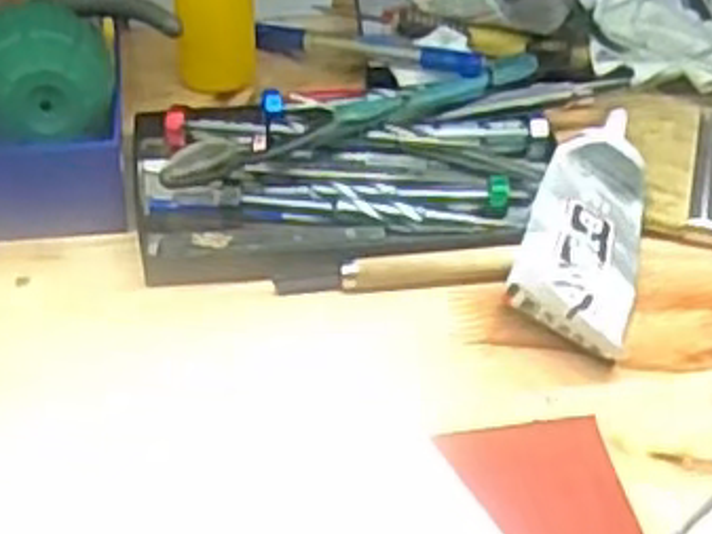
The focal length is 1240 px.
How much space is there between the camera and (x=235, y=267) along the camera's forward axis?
466 mm

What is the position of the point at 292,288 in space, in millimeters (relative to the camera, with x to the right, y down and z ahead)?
(-24, 8, 461)

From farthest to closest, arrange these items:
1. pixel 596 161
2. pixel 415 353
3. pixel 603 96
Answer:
pixel 603 96 → pixel 596 161 → pixel 415 353

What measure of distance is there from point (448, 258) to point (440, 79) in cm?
9.3

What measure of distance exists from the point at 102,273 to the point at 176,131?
0.07m

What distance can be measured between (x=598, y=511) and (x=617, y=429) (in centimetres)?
4.4

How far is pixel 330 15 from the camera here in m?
0.60

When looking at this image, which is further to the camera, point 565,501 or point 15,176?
point 15,176

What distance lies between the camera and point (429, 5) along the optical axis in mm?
567

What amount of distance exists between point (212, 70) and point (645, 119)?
0.19 m

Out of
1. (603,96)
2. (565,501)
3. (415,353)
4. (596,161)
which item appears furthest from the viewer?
(603,96)

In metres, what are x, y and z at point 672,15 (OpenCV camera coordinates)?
(0.146, -0.116, 0.576)

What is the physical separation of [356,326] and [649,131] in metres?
0.17

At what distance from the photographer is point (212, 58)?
54.4 cm

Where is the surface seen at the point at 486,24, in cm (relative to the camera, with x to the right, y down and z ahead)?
(5.9, -10.9, 56.2)

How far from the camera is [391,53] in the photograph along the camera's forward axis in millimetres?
544

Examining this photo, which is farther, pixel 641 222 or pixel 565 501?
pixel 641 222

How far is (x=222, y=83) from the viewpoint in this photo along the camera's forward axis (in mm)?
551

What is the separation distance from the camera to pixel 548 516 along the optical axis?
0.38 metres

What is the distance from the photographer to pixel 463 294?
461 millimetres

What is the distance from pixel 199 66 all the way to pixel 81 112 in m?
0.10

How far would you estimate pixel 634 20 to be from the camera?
57.7 centimetres
